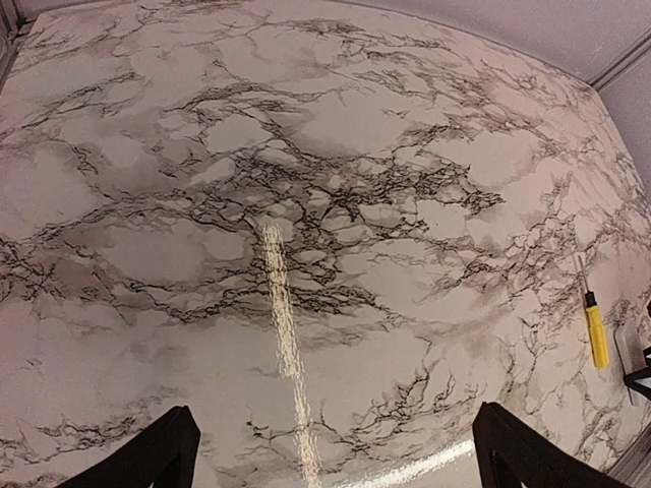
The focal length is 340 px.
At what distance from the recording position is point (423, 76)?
1.258 feet

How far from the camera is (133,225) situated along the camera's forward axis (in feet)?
0.761

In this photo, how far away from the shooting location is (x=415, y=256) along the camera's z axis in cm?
29.4

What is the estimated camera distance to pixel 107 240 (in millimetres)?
222

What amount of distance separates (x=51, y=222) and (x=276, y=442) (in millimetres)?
243

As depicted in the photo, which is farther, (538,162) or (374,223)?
(538,162)

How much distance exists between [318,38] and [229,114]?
0.164 meters

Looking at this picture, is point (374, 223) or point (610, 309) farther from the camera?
point (610, 309)

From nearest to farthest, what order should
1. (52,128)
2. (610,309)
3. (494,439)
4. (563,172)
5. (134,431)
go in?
(494,439), (134,431), (52,128), (610,309), (563,172)

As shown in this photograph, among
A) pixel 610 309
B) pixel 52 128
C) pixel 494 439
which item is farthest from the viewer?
pixel 610 309

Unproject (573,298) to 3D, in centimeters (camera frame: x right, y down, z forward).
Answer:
(29.5, 5.8, 34.6)

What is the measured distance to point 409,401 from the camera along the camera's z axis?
0.826ft

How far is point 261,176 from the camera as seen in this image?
276 mm

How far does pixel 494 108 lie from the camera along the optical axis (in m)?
0.411

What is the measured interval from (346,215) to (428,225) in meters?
0.081

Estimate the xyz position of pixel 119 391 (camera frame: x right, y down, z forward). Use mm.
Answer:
(-147, 98, 194)

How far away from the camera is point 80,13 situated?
27.5 centimetres

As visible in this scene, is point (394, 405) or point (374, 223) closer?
point (394, 405)

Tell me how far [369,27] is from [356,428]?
458 mm

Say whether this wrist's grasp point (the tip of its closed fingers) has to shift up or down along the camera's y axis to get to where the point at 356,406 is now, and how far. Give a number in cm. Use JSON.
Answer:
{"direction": "down", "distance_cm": 6.3}

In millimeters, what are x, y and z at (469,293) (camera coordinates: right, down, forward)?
(127, 39, 300)

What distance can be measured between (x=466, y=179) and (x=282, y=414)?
0.952ft

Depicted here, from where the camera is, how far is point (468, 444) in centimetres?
25.3

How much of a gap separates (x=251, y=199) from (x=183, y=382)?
14.8 cm

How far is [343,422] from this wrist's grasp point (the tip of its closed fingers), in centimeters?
15.8

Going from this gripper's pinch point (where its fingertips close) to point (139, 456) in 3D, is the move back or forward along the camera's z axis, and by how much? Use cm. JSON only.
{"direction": "back", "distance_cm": 3.1}

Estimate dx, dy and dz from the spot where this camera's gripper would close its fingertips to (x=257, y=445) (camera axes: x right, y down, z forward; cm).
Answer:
(-5.3, 8.3, 11.7)
